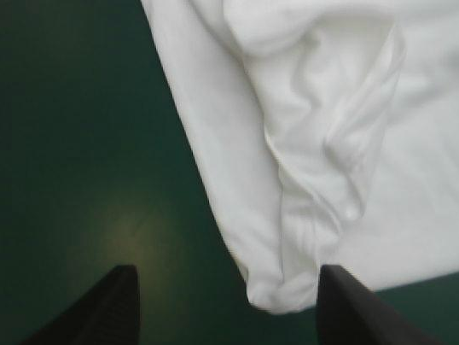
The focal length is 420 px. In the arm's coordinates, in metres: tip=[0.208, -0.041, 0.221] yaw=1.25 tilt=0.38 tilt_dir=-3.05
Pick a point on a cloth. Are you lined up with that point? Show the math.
Cloth: at (292, 89)
Spot straight below the gripper: (264, 232)
Error right in the picture ≈ 0.018 m
Error up in the picture ≈ 0.082 m
Picture right, in the arm's axes = (cos(yaw), sin(yaw)) = (cos(1.25), sin(1.25)) = (0.315, 0.949)
Picture up, in the arm's axes = (-sin(yaw), cos(yaw)) = (-0.949, 0.315)
Move = error right * picture right + error up * picture up = 0.018 * (0.315, 0.949) + 0.082 * (-0.949, 0.315) = (-0.072, 0.043) m
New position = tip + move = (0.208, -0.041) + (-0.072, 0.043) = (0.136, 0.002) m
Distance to move = sqrt((-0.072)^2 + 0.043^2) = 0.084 m
Lined up (within 0.02 m)? 0.084 >= 0.02, so no
